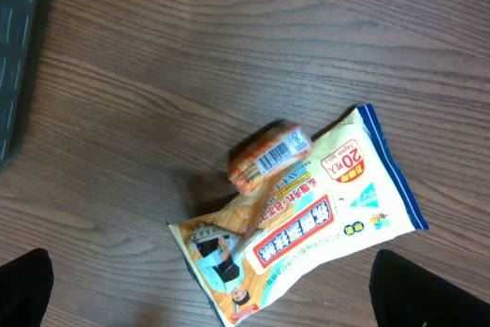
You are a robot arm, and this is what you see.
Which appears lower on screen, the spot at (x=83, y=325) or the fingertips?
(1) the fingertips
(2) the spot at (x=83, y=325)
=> 2
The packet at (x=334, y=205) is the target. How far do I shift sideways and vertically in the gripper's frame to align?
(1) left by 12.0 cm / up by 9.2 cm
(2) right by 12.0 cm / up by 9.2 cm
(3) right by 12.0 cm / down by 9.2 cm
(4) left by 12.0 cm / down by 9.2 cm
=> 3
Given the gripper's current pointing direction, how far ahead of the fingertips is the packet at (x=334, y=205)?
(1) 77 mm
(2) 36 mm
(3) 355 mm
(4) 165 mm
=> 4
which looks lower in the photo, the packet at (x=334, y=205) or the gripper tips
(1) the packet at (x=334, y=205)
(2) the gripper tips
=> 2
